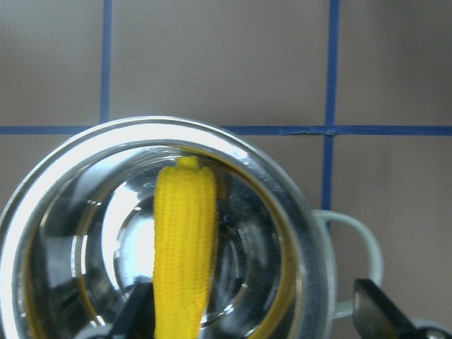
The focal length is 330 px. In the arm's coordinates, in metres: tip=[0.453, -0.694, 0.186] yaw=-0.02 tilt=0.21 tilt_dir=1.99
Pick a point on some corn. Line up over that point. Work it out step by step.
Corn: pixel (186, 190)
Going straight down, the gripper lands at: (256, 246)
Gap right in the image ≈ -0.053 m
Gap up in the image ≈ 0.051 m
Image right, in the arm's axes = (cos(yaw), sin(yaw)) = (cos(-0.02), sin(-0.02)) = (1.000, -0.020)
Image up, in the arm's axes = (-sin(yaw), cos(yaw)) = (0.020, 1.000)
Move = gap right × image right + gap up × image up = -0.053 × (1.000, -0.020) + 0.051 × (0.020, 1.000) = (-0.052, 0.052) m
Target = tip + move = (0.453, -0.694) + (-0.052, 0.052) = (0.401, -0.642) m
Length of the move = √((-0.052)² + 0.052²) = 0.074 m
Lined up already (within 0.02 m)? 0.074 ≥ 0.02, so no
